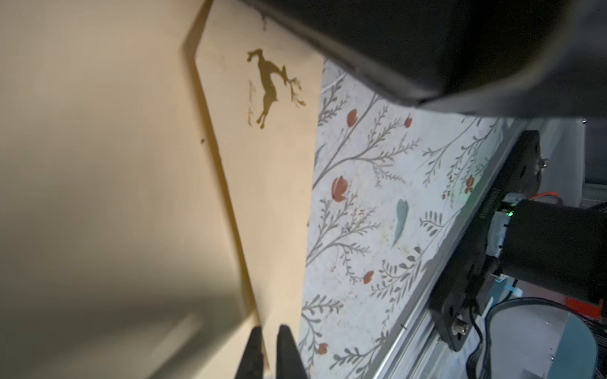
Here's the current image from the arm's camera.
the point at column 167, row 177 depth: 8.0 centimeters.
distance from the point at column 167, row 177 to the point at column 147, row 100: 2.2 centimeters.
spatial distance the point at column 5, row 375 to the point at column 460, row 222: 26.0 centimeters.
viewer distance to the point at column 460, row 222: 23.2 centimeters.
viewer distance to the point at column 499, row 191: 25.4 centimeters.
